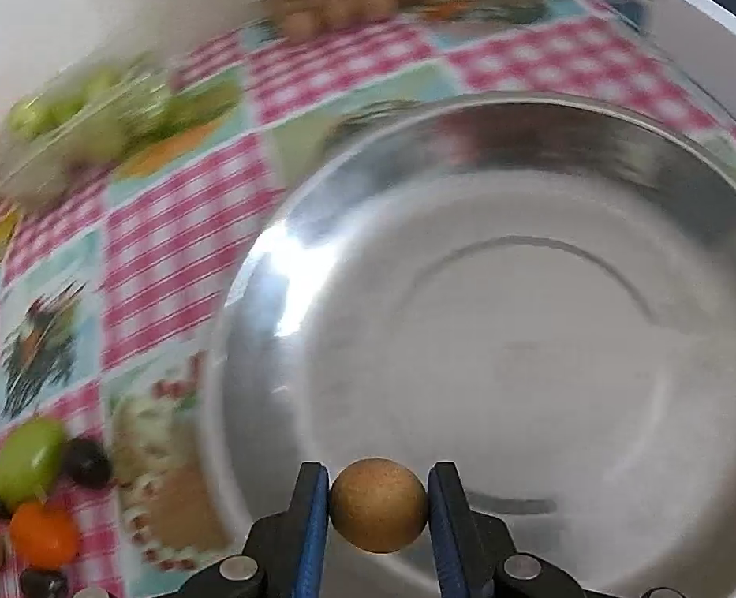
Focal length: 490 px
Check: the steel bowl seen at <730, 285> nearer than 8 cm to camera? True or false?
False.

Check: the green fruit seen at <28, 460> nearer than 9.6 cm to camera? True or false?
False.

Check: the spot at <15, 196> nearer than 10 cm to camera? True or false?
False.

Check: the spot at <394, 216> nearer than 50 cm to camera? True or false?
True.

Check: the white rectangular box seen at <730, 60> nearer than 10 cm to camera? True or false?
False.

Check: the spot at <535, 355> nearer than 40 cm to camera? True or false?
True.

